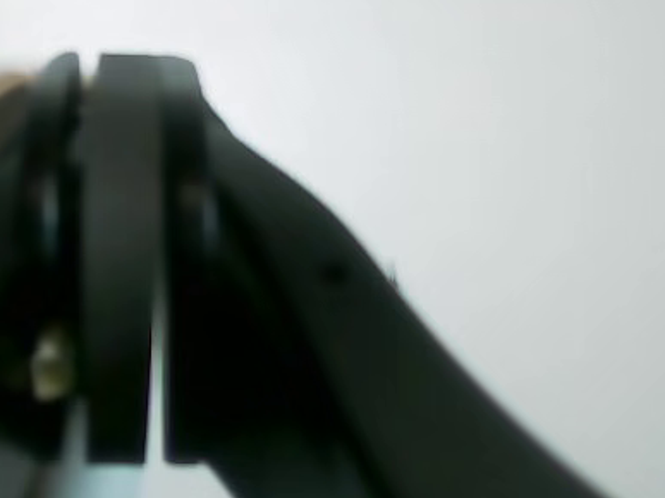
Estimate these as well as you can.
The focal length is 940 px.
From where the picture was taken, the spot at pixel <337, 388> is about 7.0 cm away.
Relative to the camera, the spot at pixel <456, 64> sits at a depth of 14.7 cm.
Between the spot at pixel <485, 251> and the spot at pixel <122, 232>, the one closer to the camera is the spot at pixel <122, 232>.
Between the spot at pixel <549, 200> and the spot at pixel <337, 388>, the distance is 9.7 cm.
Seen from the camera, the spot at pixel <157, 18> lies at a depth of 12.1 cm.
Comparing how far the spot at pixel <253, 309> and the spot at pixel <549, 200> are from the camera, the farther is the spot at pixel <549, 200>.
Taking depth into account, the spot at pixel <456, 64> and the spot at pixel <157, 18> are 4.8 cm apart.
